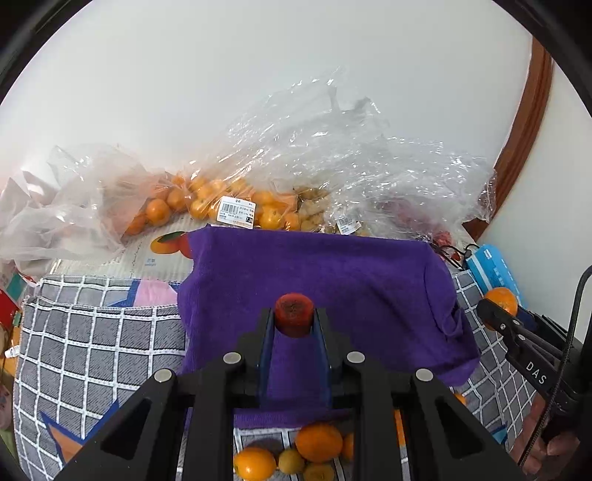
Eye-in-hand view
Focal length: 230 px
Query: I need to know: is the spot at pixel column 286, row 237 over 0.12m from the camera? Yes or no?
Result: Yes
Query: the depth at the spot at pixel column 293, row 241 in m?
Result: 0.281m
Query: Determine the distance from the spot at pixel column 217, row 331 to the spot at pixel column 424, row 306. Measure in m.
Result: 0.271m
Query: So how far away from us is the spot at pixel column 450, row 179 in this picture in m?
Result: 0.205m
Query: What depth does the camera see the spot at pixel column 238, row 374 at in m?
Result: 0.072m
Query: Which is further into the scene, the spot at pixel column 217, row 331 or the spot at pixel column 367, row 187?
Result: The spot at pixel column 367, row 187
